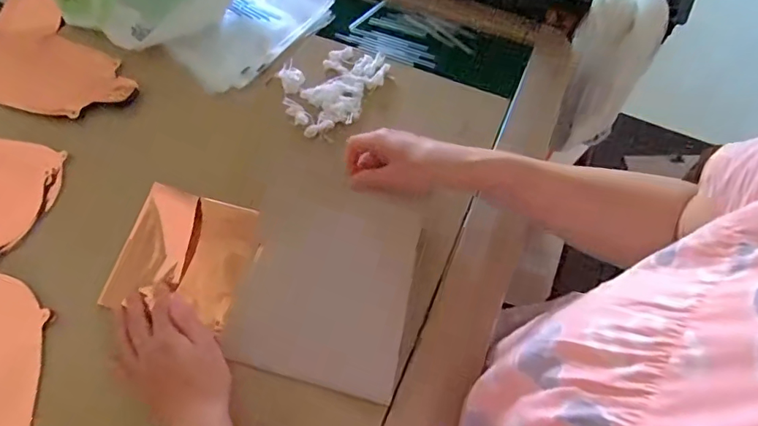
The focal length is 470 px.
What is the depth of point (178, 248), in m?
0.463
